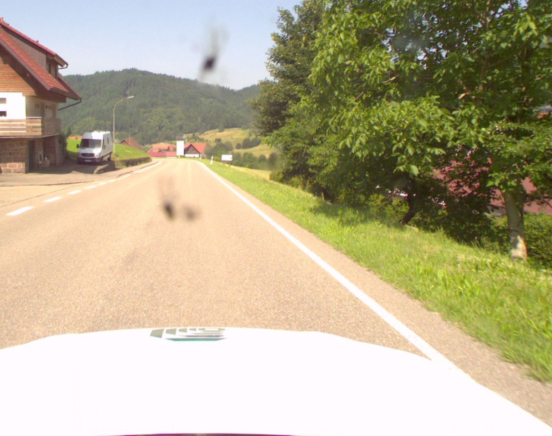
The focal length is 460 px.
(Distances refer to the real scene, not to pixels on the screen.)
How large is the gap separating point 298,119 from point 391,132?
42.7ft

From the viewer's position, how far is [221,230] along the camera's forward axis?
9.12 metres

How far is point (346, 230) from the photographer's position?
887cm

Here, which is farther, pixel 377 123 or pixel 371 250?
pixel 377 123

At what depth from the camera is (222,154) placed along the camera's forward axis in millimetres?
62783

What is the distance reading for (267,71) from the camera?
2555 cm

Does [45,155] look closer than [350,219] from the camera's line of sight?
No

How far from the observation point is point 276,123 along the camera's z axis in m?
24.4

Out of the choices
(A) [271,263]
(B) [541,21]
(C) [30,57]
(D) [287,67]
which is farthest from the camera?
(C) [30,57]

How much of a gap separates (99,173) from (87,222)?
76.2 ft

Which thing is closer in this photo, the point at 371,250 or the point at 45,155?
the point at 371,250

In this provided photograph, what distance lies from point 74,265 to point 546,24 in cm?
864

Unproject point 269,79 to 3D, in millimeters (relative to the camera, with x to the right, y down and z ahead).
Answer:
(-431, -7461, 25049)

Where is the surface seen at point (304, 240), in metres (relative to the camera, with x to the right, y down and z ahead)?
(0.41, 0.35, 8.37)

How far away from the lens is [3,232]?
821cm

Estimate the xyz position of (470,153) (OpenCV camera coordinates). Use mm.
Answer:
(4012, -1429, 10839)

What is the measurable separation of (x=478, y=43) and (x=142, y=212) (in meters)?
8.26

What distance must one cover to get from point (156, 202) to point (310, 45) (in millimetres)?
6477

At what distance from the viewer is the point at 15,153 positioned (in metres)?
25.6

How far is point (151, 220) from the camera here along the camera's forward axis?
10074mm

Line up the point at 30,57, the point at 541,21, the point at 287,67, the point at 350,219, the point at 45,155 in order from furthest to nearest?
the point at 45,155
the point at 30,57
the point at 287,67
the point at 350,219
the point at 541,21

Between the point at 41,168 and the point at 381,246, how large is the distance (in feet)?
94.3

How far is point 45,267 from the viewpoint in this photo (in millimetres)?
5935
